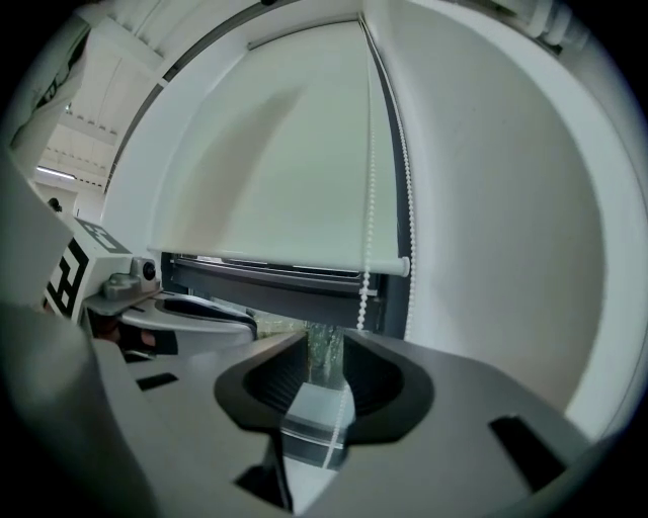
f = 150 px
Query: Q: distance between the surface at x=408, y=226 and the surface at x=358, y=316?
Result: 18.9 centimeters
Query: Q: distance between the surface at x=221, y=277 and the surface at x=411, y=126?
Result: 55.8 centimeters
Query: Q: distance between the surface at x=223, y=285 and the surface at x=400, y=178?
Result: 48.3 centimeters
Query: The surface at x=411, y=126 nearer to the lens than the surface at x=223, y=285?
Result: yes
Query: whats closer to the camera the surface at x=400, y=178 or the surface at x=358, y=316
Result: the surface at x=400, y=178
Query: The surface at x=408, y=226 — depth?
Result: 22.4 centimeters
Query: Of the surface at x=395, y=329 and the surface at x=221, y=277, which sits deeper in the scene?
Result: the surface at x=221, y=277
